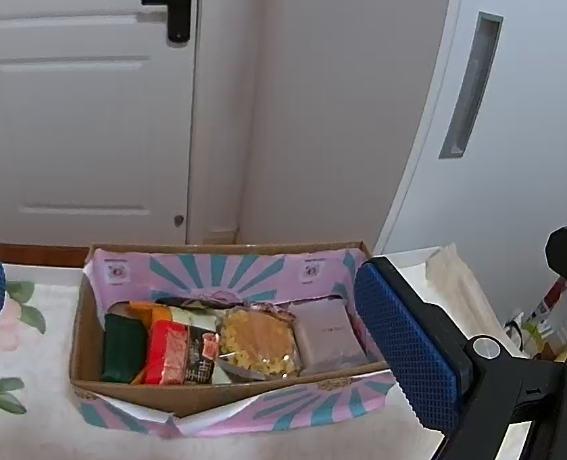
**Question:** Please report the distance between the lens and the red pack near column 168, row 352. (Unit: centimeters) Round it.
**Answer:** 37 cm

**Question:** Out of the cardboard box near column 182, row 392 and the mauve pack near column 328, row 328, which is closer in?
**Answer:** the cardboard box

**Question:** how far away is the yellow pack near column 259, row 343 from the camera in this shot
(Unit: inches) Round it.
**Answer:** 17 in

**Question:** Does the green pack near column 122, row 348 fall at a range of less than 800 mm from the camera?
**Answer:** yes

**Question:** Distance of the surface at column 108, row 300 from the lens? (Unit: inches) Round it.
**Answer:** 18 in

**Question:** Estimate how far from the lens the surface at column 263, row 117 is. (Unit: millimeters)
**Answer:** 1158 mm

